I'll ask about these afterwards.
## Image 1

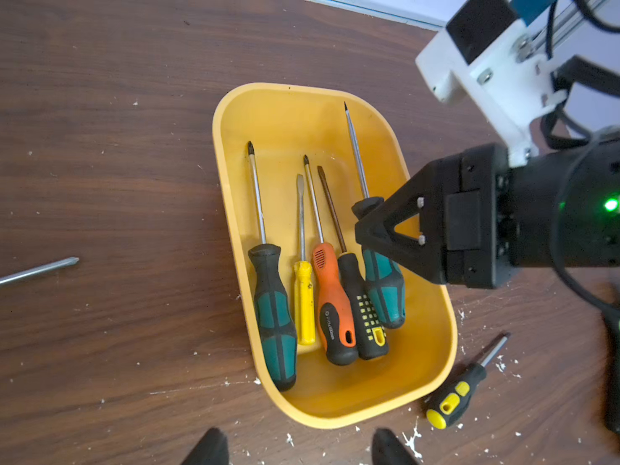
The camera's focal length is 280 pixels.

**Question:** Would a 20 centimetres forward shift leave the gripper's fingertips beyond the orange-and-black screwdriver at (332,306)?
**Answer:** yes

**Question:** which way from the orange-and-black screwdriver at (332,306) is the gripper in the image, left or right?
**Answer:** left

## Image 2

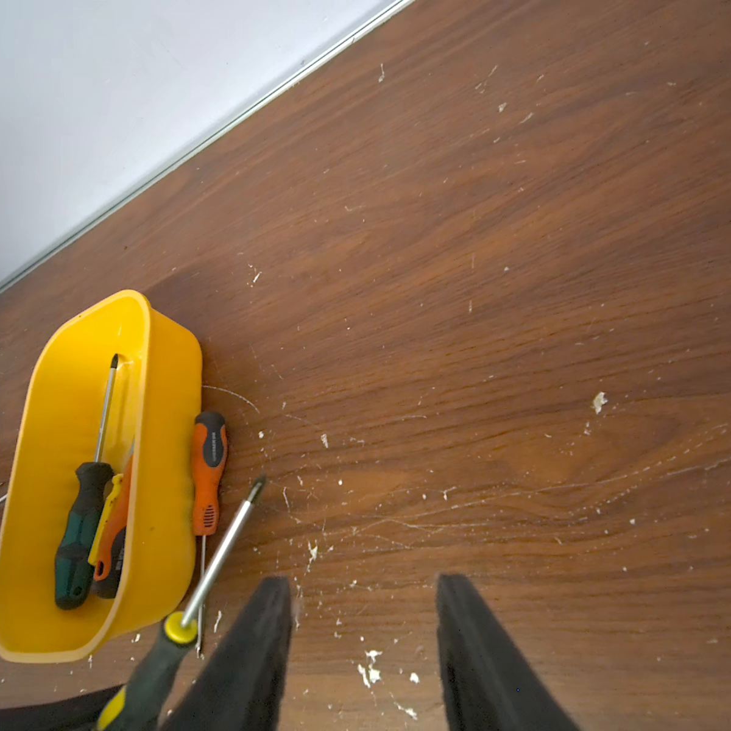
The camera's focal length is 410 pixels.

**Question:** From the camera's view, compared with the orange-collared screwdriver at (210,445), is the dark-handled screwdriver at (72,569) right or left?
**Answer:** left

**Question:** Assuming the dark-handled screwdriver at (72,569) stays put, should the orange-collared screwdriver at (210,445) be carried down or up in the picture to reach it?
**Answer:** down

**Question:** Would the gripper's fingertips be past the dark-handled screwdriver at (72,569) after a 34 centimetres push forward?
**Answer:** yes

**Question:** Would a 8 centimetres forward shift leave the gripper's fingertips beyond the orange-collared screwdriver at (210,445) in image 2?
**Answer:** no

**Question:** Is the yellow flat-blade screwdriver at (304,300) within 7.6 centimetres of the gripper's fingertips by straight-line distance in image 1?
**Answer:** no

